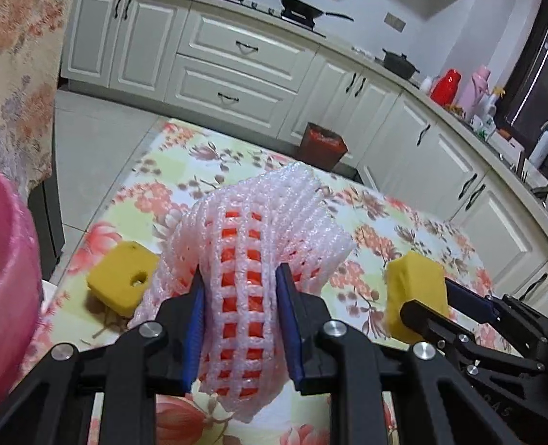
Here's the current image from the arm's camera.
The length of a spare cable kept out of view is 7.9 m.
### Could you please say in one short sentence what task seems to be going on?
The gripper seems to be handling a bubble-wrapped item above a table.

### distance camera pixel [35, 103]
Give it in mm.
about 388mm

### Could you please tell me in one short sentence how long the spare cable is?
The spare cable is 7.9 m long.

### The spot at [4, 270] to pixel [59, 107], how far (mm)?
about 1756mm

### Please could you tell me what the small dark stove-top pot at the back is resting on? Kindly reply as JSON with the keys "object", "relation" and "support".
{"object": "dark pot", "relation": "on", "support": "kitchen counter"}

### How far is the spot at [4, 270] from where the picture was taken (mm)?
about 139mm

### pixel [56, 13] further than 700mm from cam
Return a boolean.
false

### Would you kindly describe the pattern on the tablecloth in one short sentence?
The tablecloth has a floral pattern of reddish flowers on a pale background.

